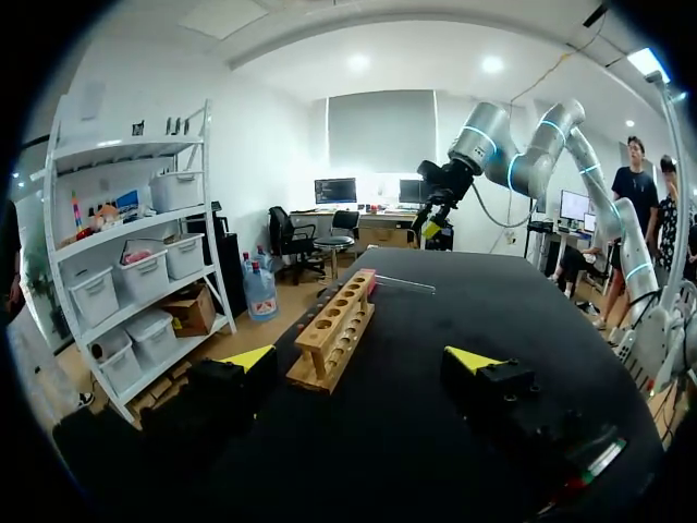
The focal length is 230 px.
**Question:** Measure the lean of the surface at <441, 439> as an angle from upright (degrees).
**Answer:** 90

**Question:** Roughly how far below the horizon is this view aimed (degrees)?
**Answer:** 18

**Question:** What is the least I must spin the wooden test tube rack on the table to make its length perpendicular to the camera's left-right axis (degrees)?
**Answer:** 26

